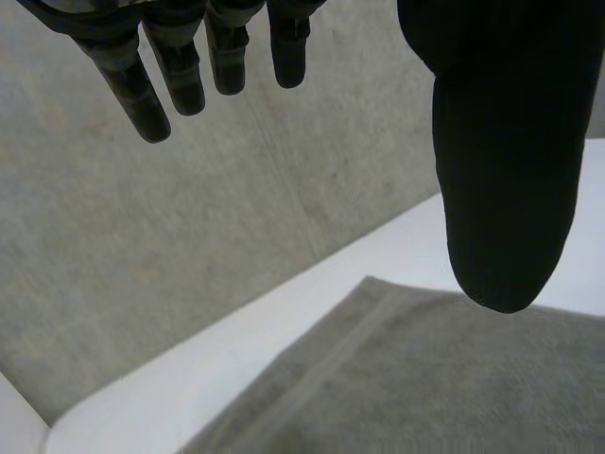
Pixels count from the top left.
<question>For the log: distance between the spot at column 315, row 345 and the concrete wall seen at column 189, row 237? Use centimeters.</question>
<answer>Around 31 centimeters</answer>
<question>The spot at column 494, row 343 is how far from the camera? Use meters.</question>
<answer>Around 0.41 meters</answer>
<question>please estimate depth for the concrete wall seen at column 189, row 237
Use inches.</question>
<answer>Around 27 inches</answer>
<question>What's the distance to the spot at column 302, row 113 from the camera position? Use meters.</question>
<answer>Around 0.71 meters</answer>
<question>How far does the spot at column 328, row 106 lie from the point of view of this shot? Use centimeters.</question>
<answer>Around 73 centimeters</answer>
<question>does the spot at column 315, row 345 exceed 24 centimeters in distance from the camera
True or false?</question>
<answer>True</answer>
